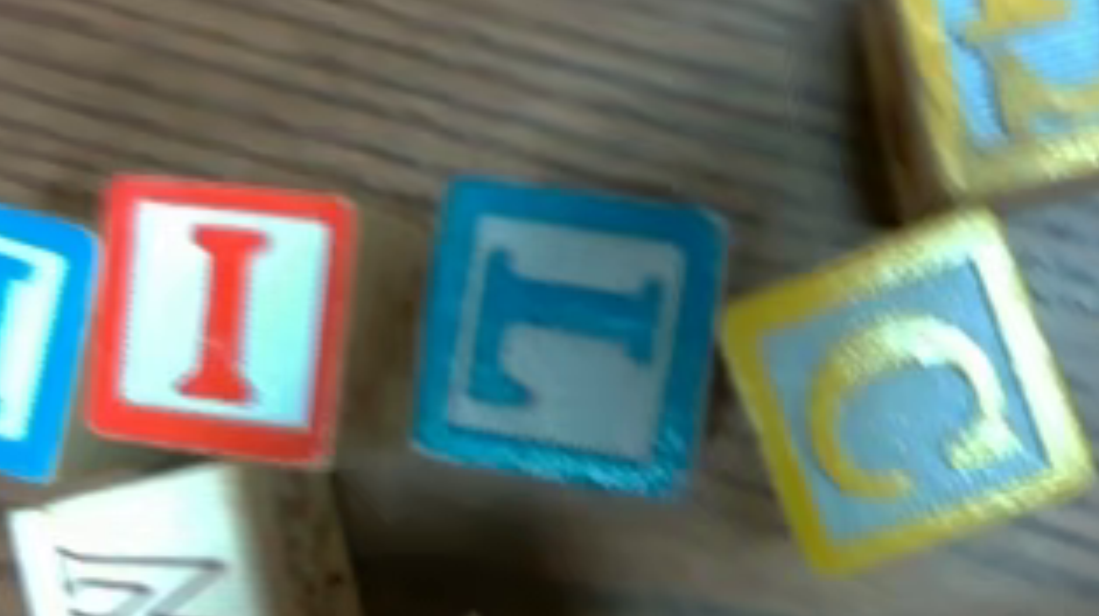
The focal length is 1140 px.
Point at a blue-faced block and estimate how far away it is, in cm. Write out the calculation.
Pixel: (579, 274)
Edge pixels: (549, 479), (587, 194)
Span in the image = sqrt((587 - 549)**2 + (479 - 194)**2) = 288 px
Actual span ~ 3.0 cm
Depth = focal length * actual span / span in the image = 1140 * 3.0 / 288 = 11.9 cm
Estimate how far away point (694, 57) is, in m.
0.143
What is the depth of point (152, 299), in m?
0.126
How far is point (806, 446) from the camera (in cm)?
11.4
